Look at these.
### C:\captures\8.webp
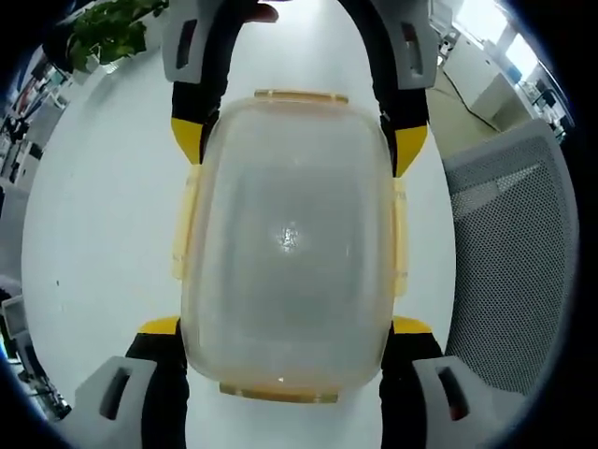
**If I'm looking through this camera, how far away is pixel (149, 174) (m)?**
0.179 metres

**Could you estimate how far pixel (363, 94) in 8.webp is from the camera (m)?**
0.199 metres

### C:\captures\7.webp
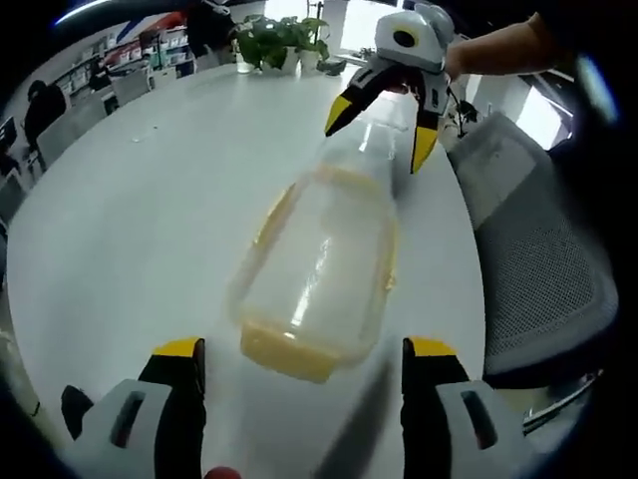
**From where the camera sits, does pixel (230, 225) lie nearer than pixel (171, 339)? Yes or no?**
No

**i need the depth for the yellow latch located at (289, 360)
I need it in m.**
0.123 metres

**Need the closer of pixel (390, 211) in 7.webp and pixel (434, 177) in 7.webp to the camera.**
Pixel (390, 211) in 7.webp

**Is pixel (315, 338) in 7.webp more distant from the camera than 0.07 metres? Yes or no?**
Yes

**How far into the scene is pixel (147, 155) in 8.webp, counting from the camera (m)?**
0.184 metres

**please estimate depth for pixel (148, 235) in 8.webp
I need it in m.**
0.165 metres

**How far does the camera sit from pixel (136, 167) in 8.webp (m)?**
0.181 metres

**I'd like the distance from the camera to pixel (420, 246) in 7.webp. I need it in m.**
0.196 metres

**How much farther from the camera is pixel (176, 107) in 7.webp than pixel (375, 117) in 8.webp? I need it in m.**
0.201 metres

